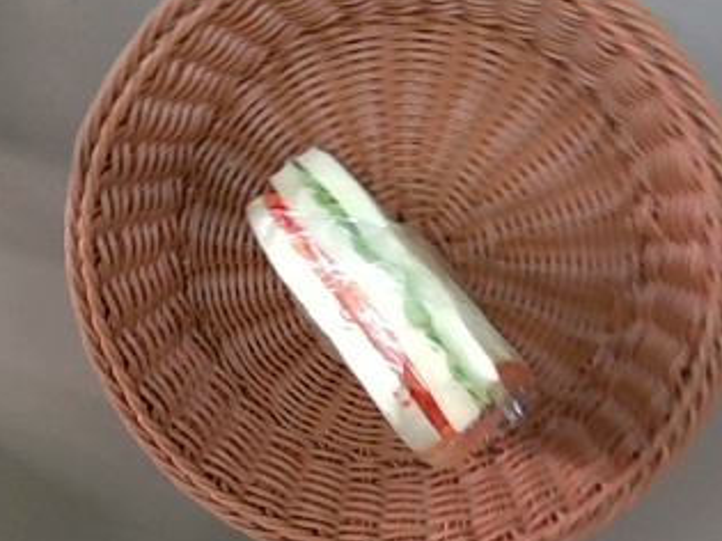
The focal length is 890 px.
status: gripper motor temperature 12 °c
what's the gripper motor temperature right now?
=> the gripper motor temperature is 12 °c.
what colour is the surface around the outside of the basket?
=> it's a plain grey surface.
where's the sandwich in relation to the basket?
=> the sandwich is lying inside the basket.
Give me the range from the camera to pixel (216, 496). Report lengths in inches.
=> approximately 16.4 inches
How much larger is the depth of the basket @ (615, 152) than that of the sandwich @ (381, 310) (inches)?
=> approximately 2.1 inches
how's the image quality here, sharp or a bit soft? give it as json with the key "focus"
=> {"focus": "a bit soft"}
